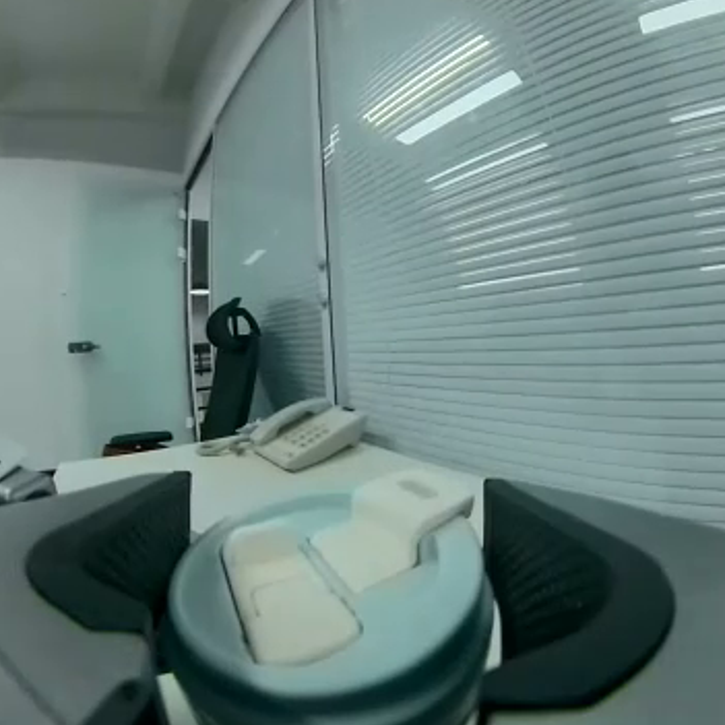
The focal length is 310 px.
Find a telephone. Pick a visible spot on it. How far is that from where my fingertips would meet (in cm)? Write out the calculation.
Where the fingertips would meet: pixel (314, 473), depth ≈ 10.7 cm
Telephone: pixel (310, 430), depth ≈ 62.9 cm
Ahead = object depth - fingertip depth = 62.9 - 10.7 = 52.2 cm
Right of the fingertips ≈ -4.1 cm
Down from the fingertips ≈ 16.2 cm
Straight-line distance = √(ahead² + right² + down²) = √(52.2² + (-4.1)² + 16.2²) = 54.8 cm
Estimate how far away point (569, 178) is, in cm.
35.1
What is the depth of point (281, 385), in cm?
105.7
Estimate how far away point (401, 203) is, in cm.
60.7
